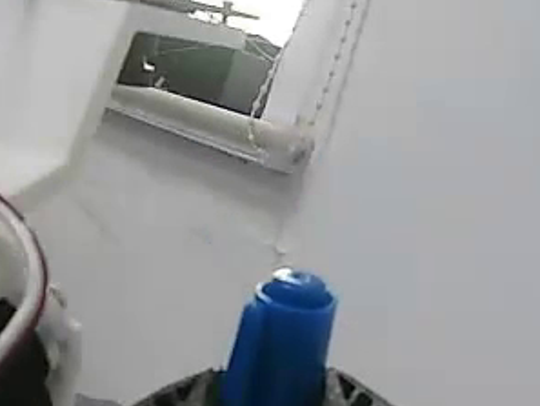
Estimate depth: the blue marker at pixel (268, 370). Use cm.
11.8 centimetres
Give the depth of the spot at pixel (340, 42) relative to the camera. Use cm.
55.5 centimetres
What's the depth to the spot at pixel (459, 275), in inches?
18.9 inches
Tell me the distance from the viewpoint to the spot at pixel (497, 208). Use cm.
46.9 centimetres
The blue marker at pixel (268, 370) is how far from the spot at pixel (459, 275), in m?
0.381 metres
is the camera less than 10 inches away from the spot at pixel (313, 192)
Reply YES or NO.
NO
